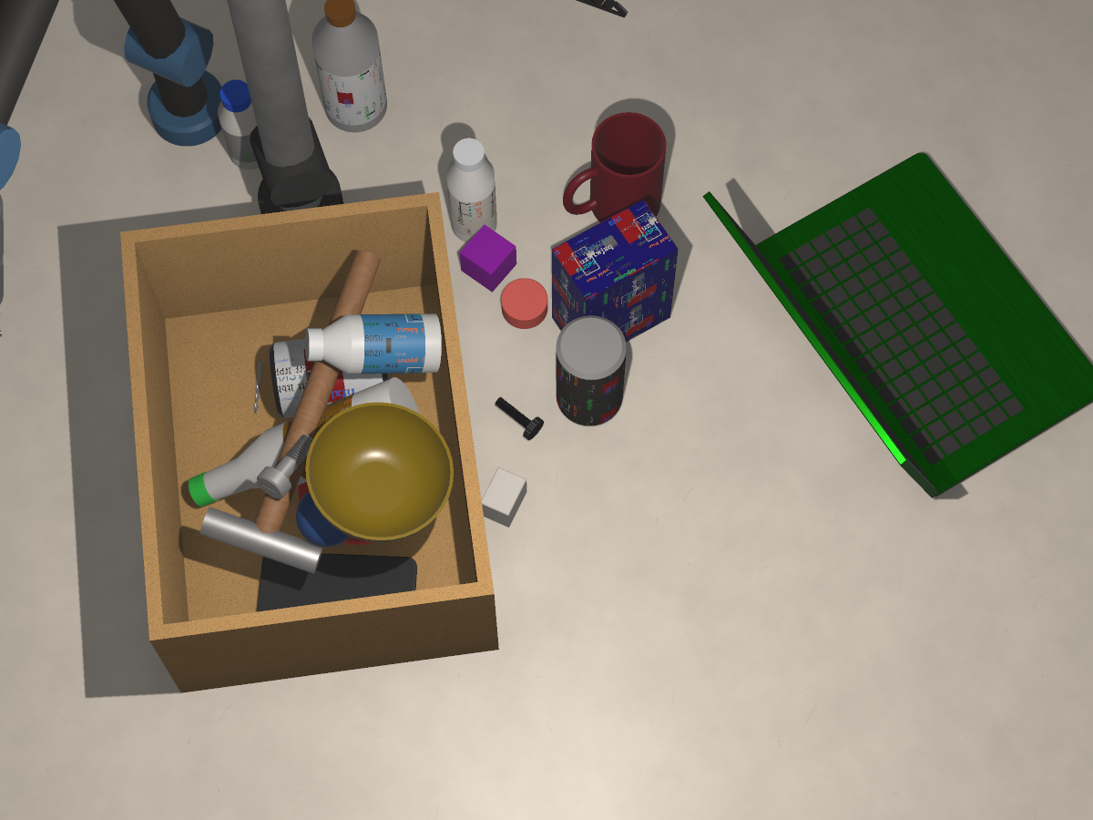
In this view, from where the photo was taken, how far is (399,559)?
2.050m

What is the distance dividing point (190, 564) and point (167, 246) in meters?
0.304

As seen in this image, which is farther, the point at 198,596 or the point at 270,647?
the point at 198,596

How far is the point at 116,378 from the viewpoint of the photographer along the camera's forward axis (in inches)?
84.11

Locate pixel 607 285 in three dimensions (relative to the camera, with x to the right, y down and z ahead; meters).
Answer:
(0.057, -0.116, 2.003)

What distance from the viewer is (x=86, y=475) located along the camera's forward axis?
2.097 meters

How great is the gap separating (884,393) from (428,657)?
0.517 metres

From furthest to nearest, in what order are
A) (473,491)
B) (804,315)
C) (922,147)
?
1. (922,147)
2. (804,315)
3. (473,491)

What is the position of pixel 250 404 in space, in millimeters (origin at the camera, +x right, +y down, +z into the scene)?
(-293, -6, 2122)

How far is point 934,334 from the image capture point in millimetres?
2138

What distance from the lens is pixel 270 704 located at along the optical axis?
6.585 ft

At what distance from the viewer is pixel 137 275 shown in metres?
1.991

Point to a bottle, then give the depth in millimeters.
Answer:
(378,343), 1968 millimeters

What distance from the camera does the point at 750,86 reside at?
7.426ft

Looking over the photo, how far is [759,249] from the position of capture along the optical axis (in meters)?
2.176

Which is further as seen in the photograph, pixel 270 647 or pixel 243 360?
pixel 243 360

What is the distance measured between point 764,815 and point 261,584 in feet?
1.699

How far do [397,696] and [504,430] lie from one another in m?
0.286
